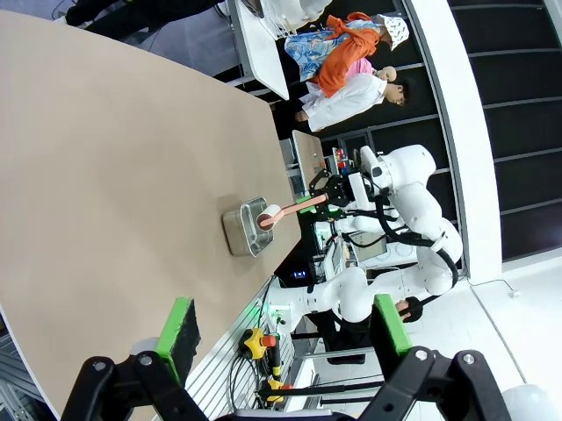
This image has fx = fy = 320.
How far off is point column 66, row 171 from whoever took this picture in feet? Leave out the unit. 1.1
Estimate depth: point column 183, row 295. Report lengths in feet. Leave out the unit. 1.8
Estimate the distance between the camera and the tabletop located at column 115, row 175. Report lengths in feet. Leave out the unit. 1.4
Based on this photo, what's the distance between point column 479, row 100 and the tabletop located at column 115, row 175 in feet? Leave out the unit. 16.1
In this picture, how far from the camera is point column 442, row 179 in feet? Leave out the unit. 14.4
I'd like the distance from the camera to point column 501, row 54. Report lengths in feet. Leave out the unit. 11.6
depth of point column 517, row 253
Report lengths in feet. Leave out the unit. 13.4
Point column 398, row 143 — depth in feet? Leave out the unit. 14.8
